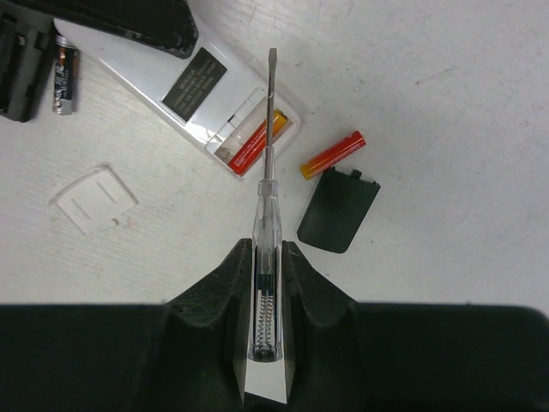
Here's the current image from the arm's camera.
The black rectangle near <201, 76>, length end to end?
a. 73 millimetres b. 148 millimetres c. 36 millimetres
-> c. 36 millimetres
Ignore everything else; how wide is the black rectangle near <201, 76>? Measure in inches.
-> 0.7 inches
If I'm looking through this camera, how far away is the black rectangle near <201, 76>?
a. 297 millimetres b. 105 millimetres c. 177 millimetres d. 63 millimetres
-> c. 177 millimetres
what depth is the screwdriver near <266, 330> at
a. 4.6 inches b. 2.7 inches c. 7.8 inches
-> a. 4.6 inches
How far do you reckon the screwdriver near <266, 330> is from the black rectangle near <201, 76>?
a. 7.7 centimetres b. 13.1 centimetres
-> b. 13.1 centimetres
